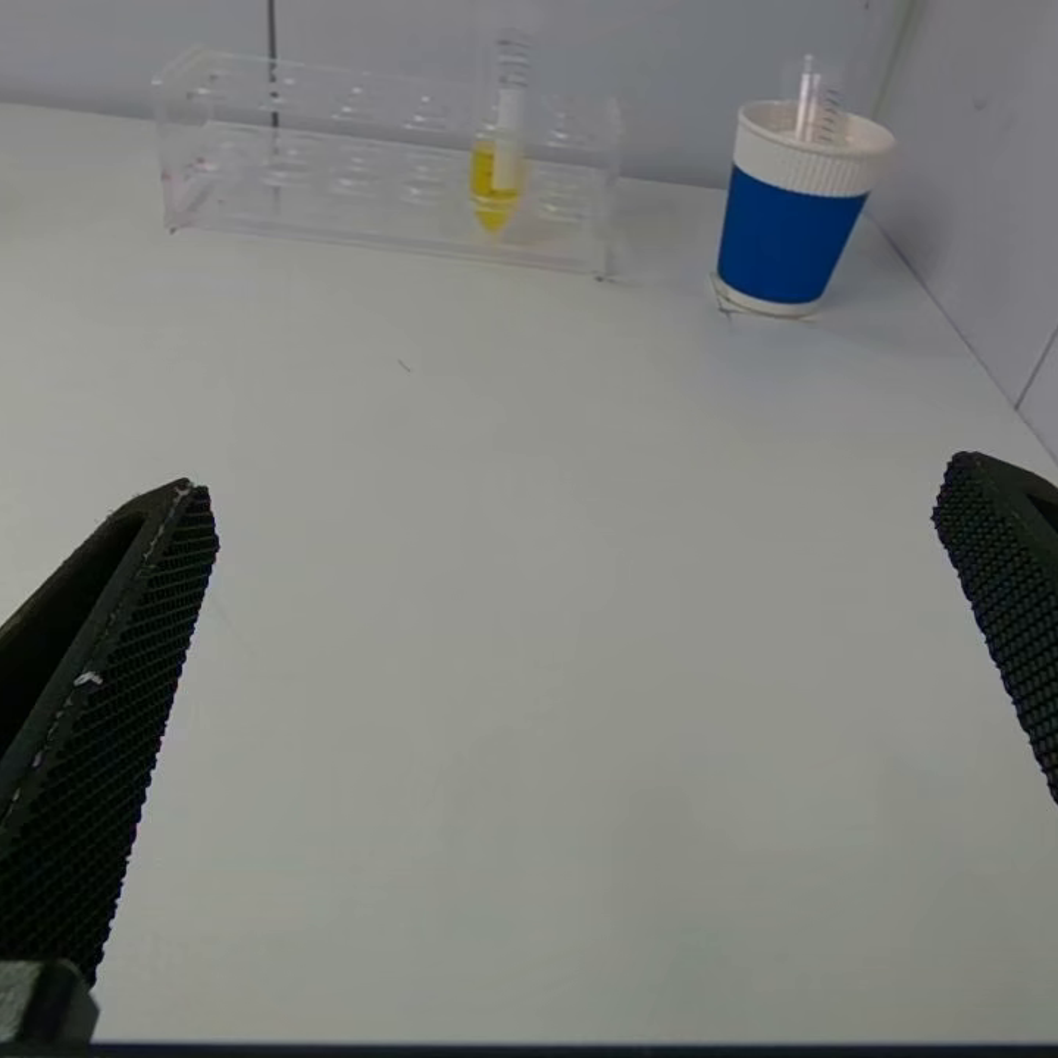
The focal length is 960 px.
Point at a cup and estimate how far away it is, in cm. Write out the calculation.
Location: (804, 181)
Edges: (787, 316), (814, 143)
Span in the image = sqrt((814 - 787)^2 + (316 - 143)^2) = 175 px
Physical span ≈ 8.9 cm
Depth = focal length * physical span / span in the image = 960 * 8.9 / 175 = 48.8 cm
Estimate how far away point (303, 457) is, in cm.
36.2
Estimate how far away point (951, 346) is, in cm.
50.8
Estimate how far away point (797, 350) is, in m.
0.480
